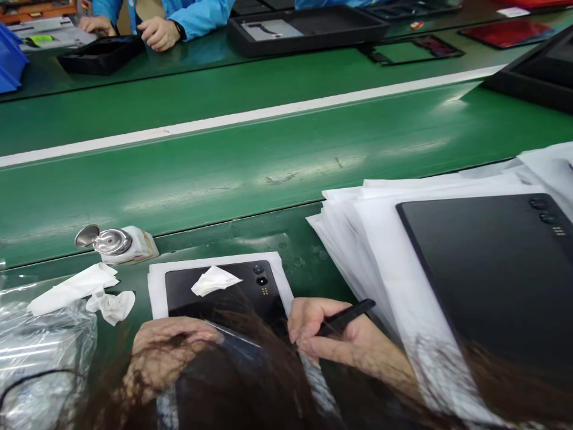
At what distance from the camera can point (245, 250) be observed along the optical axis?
1.019 ft

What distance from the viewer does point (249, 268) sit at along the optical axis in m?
0.287

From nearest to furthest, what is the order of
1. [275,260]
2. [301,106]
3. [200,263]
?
[200,263]
[275,260]
[301,106]

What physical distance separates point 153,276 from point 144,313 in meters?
0.074

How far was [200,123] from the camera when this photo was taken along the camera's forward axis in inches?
15.82

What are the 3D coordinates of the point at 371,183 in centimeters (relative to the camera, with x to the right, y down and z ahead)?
(9.8, -5.3, 30.5)

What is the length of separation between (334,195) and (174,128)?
1.265ft

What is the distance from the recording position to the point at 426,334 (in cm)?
25.1

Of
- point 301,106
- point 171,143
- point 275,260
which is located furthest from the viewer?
point 301,106

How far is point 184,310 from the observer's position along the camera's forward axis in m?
0.234

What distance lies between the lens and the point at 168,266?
244mm

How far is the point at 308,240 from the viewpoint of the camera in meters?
0.352

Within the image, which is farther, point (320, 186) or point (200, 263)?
point (320, 186)

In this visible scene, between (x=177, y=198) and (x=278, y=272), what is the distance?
237 mm

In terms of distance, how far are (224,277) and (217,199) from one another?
174 millimetres

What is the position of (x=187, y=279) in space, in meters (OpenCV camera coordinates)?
(-0.135, 0.124, 0.244)

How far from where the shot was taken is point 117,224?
0.248 metres

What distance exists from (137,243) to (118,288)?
0.126 m

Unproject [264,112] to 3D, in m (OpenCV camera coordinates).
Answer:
(-0.050, -0.325, 0.465)

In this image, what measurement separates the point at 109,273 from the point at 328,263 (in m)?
0.346

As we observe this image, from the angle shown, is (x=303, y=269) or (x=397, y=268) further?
(x=303, y=269)

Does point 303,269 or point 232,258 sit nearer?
point 232,258

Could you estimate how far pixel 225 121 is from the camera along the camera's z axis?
425 mm
